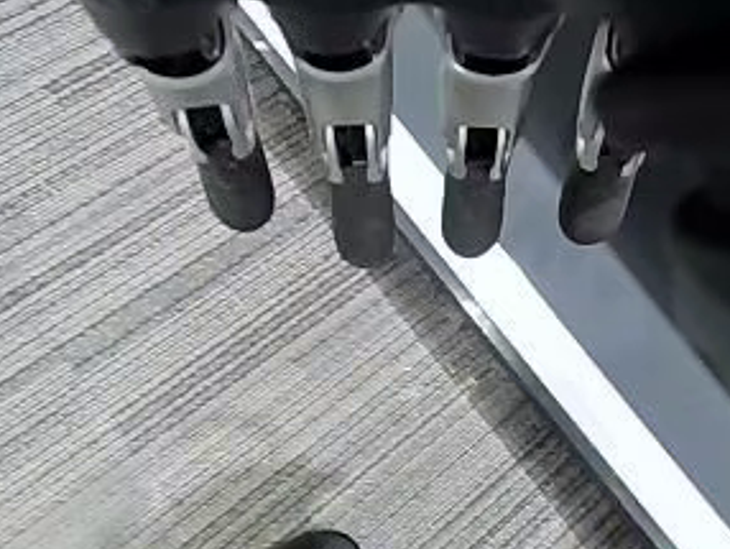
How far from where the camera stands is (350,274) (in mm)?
585

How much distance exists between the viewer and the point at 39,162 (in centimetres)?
57.3

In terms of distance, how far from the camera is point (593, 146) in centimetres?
16.2

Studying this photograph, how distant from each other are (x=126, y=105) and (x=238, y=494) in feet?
0.936

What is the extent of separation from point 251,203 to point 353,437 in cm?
40.0

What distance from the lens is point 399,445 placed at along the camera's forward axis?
21.83 inches

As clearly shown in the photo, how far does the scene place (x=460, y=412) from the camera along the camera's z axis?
566 millimetres

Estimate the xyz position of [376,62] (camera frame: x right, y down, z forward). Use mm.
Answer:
(2, -36, 142)

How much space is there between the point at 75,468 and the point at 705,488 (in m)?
0.395

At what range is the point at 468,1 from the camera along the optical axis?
0.279 ft

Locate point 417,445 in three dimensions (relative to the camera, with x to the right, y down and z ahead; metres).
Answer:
(0.037, 0.122, 0.556)

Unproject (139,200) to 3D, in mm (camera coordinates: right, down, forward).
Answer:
(-157, -50, 577)

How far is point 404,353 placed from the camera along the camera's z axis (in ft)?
1.880

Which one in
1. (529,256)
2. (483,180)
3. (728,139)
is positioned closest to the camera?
(728,139)

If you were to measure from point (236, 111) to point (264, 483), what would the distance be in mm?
429

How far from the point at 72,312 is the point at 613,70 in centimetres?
53.6

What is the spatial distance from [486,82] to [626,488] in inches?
13.89

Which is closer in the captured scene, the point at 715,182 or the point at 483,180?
the point at 715,182

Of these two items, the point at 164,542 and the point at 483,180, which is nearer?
the point at 483,180

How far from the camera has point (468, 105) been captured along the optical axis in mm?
155

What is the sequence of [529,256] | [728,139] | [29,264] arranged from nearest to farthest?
[728,139] < [529,256] < [29,264]

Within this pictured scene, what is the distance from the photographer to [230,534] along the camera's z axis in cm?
52.7

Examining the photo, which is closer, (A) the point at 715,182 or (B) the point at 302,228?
(A) the point at 715,182
